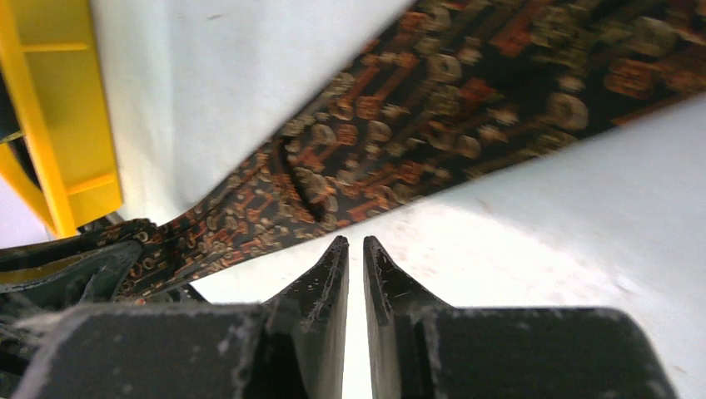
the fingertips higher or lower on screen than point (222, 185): lower
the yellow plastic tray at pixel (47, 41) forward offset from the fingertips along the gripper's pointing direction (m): 0.163
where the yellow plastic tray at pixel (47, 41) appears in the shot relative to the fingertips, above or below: above
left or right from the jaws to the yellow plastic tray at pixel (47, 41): left
